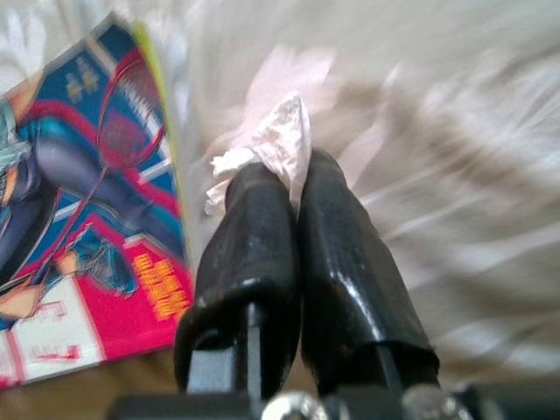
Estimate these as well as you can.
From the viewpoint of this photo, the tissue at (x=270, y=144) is 96 mm away.
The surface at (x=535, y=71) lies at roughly 111 mm from the camera.
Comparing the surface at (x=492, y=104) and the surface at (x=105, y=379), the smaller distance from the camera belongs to the surface at (x=492, y=104).
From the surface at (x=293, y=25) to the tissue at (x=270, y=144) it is 75 mm.
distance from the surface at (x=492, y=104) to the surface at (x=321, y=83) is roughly 58 mm
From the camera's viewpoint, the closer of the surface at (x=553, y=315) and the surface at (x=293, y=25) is the surface at (x=553, y=315).
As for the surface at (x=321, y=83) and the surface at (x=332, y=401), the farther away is the surface at (x=321, y=83).
